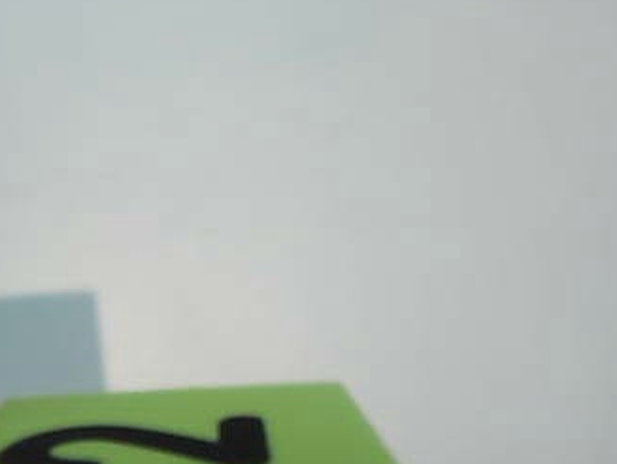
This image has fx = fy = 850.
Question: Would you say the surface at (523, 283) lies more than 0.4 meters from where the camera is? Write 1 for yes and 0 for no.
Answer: 0

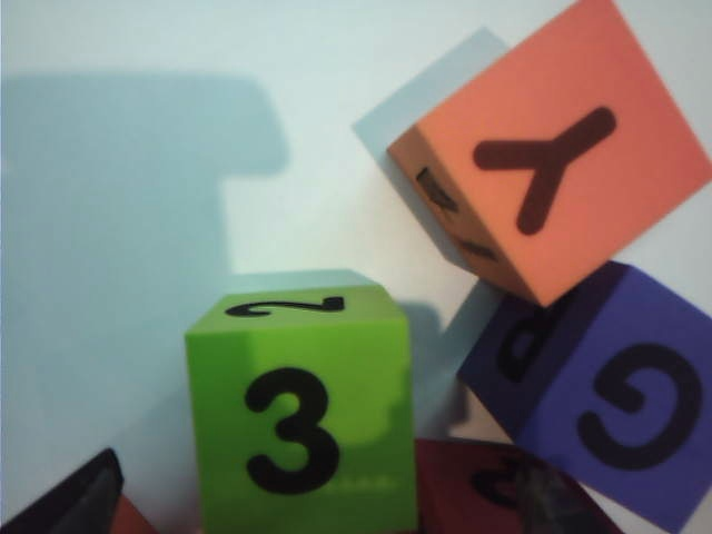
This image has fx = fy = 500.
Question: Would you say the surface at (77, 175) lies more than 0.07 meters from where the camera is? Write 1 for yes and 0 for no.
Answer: 1

